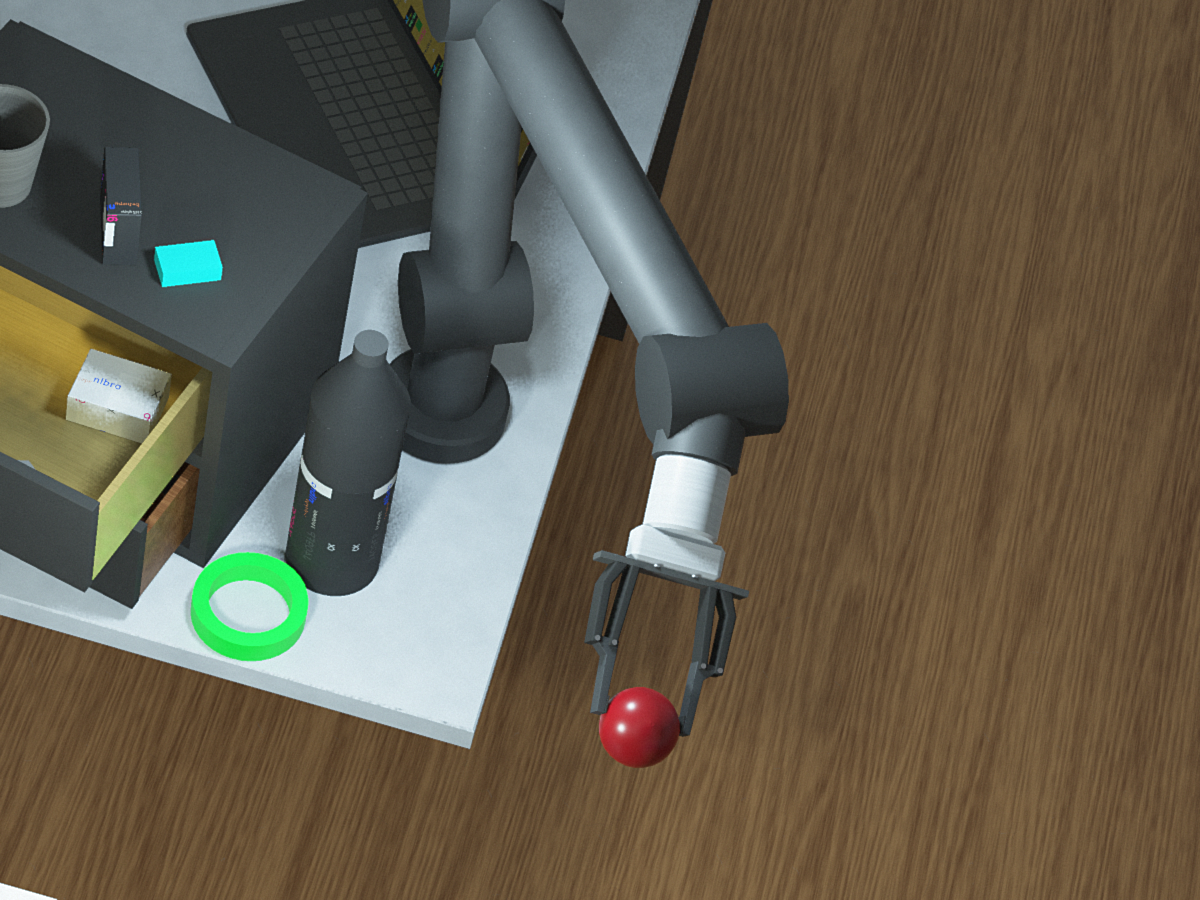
What's the camera depth reading for the bottle at <348, 470>? Report lengths in m. A rough figure will do.
Answer:
3.2 metres
Check whether the distance from the camera to the box at <118, 396> is below 4.6 metres.
Answer:
yes
Is the surface at <80, 101> further away from the camera than the surface at <748, 133>?
Answer:
no
Tell me if the block at <188, 263> is nearer to the camera than 8 metres.
Answer:
yes
